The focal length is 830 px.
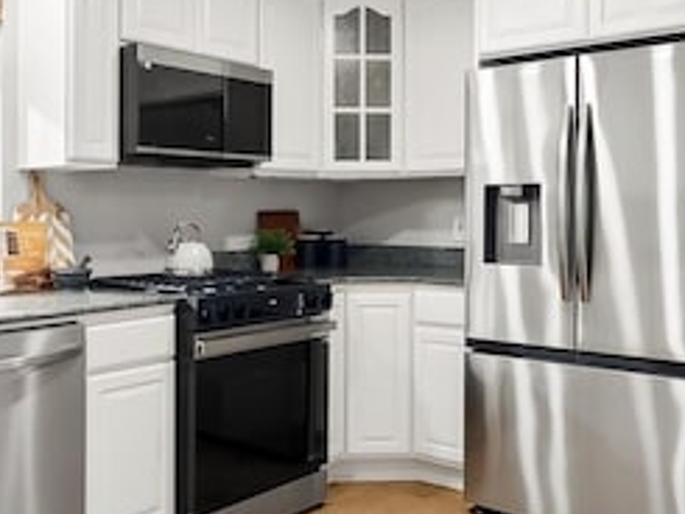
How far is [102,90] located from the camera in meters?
3.04

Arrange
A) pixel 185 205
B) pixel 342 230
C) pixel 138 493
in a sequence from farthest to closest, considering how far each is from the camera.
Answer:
pixel 342 230 > pixel 185 205 > pixel 138 493

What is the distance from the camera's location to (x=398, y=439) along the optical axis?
3.86m

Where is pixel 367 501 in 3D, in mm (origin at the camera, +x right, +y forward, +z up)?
(94, 3684, -1050)

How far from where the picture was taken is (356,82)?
165 inches

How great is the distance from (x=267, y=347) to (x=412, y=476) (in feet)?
3.80

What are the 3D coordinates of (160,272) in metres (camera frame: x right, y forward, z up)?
(-0.83, 3.71, -0.07)

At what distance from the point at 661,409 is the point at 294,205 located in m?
2.19

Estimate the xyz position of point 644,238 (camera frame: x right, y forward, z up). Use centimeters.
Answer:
(106, 303, 7)

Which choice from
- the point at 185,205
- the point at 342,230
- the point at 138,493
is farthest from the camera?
the point at 342,230

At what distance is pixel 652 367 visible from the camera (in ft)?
10.0

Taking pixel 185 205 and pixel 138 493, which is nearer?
pixel 138 493

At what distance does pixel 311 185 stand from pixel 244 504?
1.99m

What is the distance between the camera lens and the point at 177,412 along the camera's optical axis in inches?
118

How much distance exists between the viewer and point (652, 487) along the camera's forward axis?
10.1 ft

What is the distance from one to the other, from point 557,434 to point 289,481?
1063 millimetres

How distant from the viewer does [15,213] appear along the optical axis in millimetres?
3158

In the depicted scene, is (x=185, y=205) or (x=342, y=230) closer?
(x=185, y=205)

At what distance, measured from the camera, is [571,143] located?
123 inches

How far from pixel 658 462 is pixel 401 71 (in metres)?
2.17

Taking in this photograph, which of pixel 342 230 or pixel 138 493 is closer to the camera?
pixel 138 493

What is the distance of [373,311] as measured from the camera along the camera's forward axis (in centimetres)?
381

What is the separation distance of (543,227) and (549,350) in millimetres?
469
